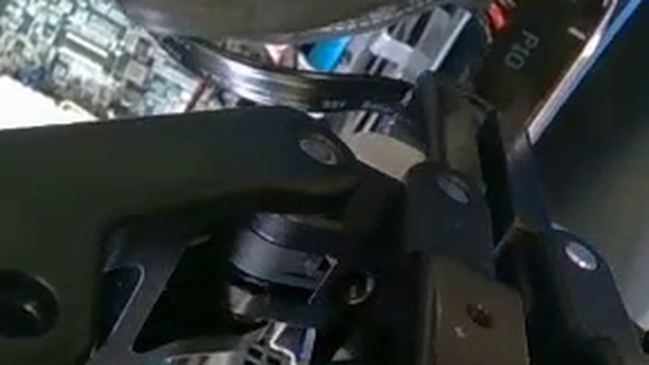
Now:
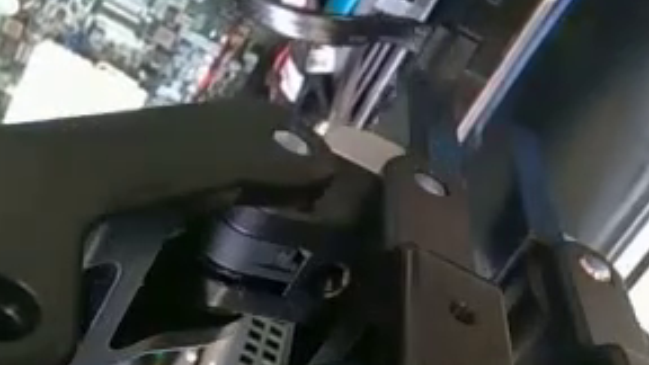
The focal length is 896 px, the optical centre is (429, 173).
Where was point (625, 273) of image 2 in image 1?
out of view
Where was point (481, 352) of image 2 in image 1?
on the gripper
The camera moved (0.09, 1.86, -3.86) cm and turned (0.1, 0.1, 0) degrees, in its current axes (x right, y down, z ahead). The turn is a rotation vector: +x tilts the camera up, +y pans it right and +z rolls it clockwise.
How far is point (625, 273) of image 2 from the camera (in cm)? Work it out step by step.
In image 1: out of view, so can't triangulate
Depth by eye ≈ 21.7 cm
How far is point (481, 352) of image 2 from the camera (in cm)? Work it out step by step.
In image 1: it moves with the camera, so can't triangulate
Depth by eye ≈ 9.2 cm
